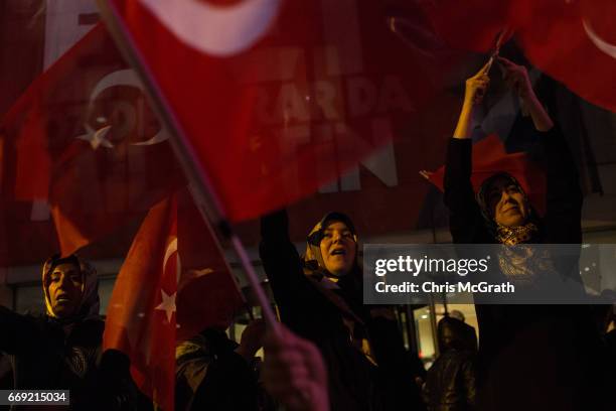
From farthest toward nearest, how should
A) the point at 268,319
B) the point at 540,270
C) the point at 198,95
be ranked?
the point at 540,270 > the point at 198,95 > the point at 268,319

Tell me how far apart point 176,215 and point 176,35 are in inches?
80.4

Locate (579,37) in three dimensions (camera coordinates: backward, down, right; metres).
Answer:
(-3.21, -0.73, 1.18)

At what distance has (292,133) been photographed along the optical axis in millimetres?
2229

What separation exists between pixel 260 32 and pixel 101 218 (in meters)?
1.80

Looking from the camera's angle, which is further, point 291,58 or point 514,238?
point 514,238

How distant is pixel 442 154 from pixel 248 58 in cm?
167

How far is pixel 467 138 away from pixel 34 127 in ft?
6.55

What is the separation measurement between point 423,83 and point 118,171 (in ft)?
5.15

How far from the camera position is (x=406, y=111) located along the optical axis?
293 centimetres

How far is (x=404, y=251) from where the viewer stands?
10.3 feet

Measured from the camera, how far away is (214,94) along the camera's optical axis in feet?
5.87

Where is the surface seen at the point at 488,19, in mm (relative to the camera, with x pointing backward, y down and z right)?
(-3141, -792, 771)

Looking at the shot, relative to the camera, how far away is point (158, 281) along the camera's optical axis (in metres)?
3.62

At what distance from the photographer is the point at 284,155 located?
205 centimetres

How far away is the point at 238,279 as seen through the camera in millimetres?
3633

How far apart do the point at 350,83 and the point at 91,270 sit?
1595 millimetres

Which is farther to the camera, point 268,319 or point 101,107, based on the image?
point 101,107

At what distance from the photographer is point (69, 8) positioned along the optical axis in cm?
379

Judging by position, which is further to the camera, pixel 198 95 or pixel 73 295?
pixel 73 295

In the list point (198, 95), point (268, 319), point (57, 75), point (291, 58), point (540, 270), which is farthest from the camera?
point (57, 75)

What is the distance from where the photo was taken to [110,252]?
3.67 m

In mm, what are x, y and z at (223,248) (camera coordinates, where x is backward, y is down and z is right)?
(-3699, 215, -422)
